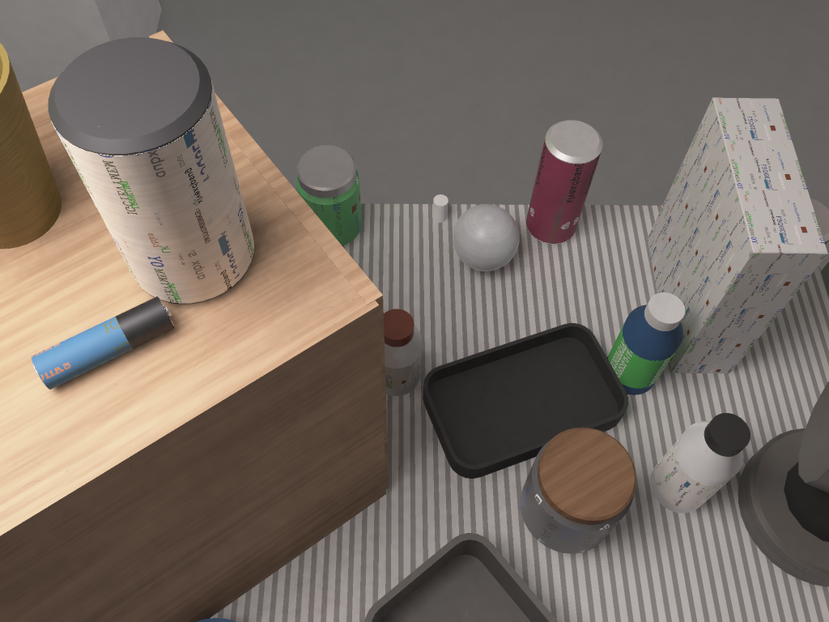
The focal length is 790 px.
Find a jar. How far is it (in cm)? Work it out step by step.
Location: (331, 189)
Endpoints: (306, 151), (361, 218)
Size in pixels = sqrt((361 - 306)^2 + (218 - 151)^2) = 87 px
True size ≈ 8.7 cm
Distance = focal length * true size / size in pixels = 790 * 8.7 / 87 = 79.0 cm
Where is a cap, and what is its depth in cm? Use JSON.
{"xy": [440, 208], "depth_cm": 81.9}
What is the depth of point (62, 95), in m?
0.319
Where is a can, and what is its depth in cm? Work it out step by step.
Location: (563, 181)
Endpoints: (537, 174), (588, 190)
Size in pixels = sqrt((588 - 537)^2 + (190 - 174)^2) = 53 px
True size ≈ 5.1 cm
Distance = focal length * true size / size in pixels = 790 * 5.1 / 53 = 76.0 cm
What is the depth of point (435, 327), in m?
0.775
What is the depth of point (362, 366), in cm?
45.8
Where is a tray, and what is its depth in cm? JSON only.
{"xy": [521, 398], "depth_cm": 73.5}
